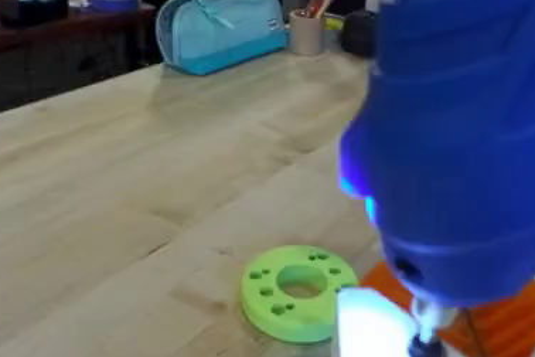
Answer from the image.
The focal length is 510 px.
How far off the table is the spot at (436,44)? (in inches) 10.3
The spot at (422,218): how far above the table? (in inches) 9.1
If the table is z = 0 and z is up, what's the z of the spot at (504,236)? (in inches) 9.1
